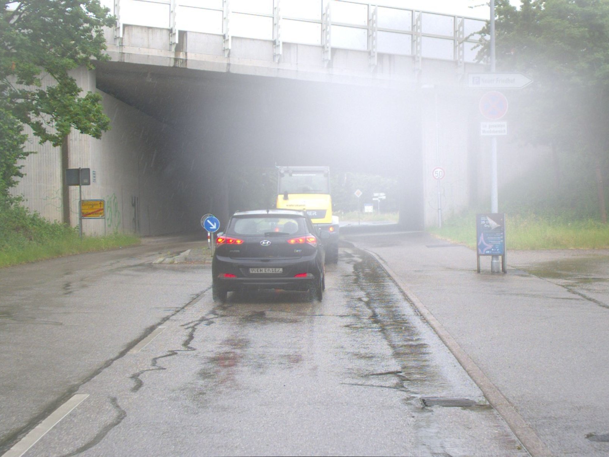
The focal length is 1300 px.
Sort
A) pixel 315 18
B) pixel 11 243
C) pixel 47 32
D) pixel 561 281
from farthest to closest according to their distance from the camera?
pixel 315 18, pixel 47 32, pixel 11 243, pixel 561 281

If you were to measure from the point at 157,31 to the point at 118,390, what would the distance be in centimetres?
4495

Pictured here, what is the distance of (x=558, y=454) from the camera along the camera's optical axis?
7.95 metres

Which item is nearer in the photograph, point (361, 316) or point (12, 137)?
point (361, 316)

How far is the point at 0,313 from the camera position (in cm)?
1777

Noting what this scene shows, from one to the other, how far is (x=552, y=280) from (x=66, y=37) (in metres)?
21.3

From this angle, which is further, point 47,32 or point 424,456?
point 47,32

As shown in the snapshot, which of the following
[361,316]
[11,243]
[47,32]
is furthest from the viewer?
[47,32]

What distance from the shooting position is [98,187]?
53.7 metres

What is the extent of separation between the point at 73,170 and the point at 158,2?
7903 mm

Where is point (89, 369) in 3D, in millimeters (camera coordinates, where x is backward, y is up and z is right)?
(-12166, -1301, -2004)

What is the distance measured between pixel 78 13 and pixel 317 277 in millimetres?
25784

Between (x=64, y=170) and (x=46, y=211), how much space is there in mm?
1868

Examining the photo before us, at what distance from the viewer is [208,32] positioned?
55507 mm

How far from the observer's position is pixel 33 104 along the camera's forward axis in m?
43.3

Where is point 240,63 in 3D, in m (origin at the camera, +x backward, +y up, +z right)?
(-56.17, 7.04, -2.74)

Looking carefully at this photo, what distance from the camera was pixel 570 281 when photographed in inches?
984

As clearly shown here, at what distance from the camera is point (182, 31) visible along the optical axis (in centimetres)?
5463

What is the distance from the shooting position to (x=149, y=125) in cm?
6470

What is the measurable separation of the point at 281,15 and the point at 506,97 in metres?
31.0

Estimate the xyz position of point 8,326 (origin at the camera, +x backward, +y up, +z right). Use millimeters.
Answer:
(-15996, -1190, -3623)

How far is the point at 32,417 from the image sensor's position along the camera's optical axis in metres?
9.26
